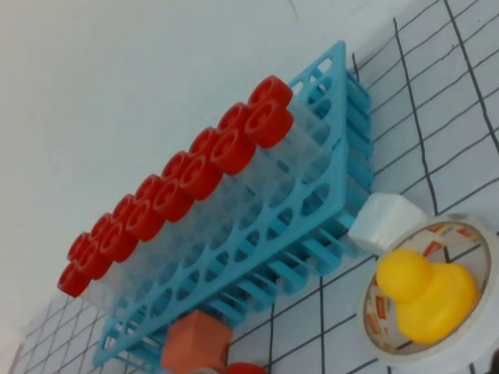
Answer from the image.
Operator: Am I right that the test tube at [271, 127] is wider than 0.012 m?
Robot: Yes
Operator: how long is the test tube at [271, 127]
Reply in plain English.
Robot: Somewhere around 0.055 m.
